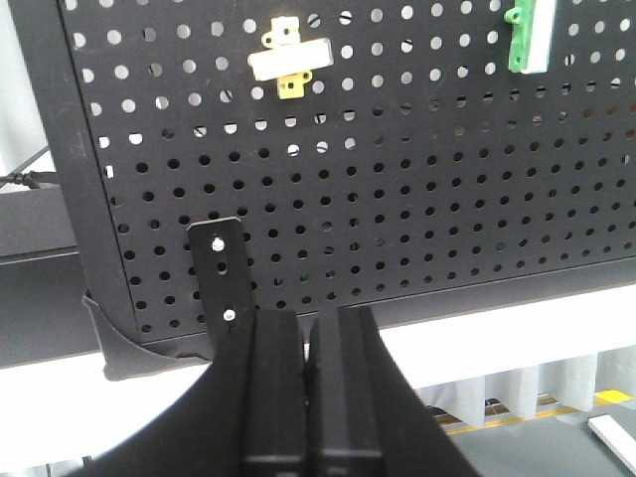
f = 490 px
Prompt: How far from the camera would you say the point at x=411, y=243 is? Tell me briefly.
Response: I'd say 29.8 centimeters.

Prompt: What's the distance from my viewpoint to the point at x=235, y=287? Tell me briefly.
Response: It's about 28.4 centimeters away.

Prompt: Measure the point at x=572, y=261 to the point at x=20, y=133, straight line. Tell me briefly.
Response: Estimated: 93.7 centimeters.

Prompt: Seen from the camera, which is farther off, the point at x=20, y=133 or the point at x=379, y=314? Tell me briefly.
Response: The farther one is the point at x=20, y=133.

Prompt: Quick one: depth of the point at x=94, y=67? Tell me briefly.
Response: Depth: 23.1 centimeters.

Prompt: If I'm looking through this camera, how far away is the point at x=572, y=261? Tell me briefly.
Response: The camera is 32.7 centimeters from the point at x=572, y=261.

